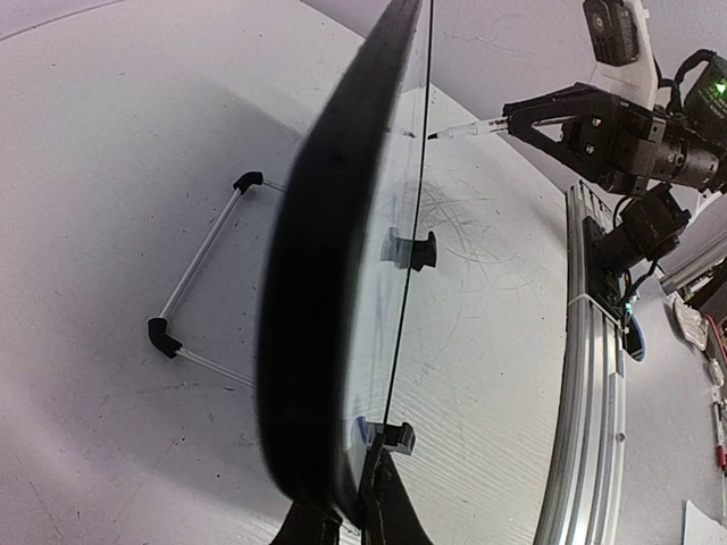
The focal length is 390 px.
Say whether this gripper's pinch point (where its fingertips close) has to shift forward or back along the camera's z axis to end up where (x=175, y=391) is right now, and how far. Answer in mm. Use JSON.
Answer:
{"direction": "forward", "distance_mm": 98}

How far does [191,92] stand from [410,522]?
0.386m

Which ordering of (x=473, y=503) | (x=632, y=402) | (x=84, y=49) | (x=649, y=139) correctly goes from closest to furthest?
(x=649, y=139), (x=473, y=503), (x=84, y=49), (x=632, y=402)

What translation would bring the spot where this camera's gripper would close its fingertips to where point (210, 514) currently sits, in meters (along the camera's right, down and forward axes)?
(-0.075, 0.078, 0.070)

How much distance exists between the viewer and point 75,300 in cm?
18.9

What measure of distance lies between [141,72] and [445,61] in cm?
49.6

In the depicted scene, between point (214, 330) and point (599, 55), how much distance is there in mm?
331

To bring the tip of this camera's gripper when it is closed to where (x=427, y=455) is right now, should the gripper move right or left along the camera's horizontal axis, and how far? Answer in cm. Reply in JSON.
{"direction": "right", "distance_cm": 5.0}

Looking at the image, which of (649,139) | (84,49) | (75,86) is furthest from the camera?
(84,49)

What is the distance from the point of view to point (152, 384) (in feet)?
0.616

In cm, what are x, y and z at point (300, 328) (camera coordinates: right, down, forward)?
(-0.7, 0.8, 4.9)

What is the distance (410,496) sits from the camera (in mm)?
217

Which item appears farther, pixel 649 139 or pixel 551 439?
pixel 551 439

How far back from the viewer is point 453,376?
28.7cm

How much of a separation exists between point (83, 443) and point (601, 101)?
0.380m

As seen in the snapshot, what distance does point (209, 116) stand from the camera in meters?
0.323

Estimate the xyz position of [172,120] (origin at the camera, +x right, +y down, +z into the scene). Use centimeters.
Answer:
(-16.1, -12.8, 30.0)

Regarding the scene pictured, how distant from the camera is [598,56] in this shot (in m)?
0.219

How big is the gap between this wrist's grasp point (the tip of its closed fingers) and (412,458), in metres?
0.164

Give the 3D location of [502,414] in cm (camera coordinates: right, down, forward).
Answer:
(12.3, 12.3, 28.7)

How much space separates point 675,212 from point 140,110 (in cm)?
61.3

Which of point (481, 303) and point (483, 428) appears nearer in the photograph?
point (483, 428)

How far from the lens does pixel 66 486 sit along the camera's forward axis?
5.34 inches

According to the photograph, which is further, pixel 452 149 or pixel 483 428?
pixel 452 149

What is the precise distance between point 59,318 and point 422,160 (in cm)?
39.2

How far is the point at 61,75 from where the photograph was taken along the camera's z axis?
27.0 centimetres

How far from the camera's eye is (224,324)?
0.227 meters
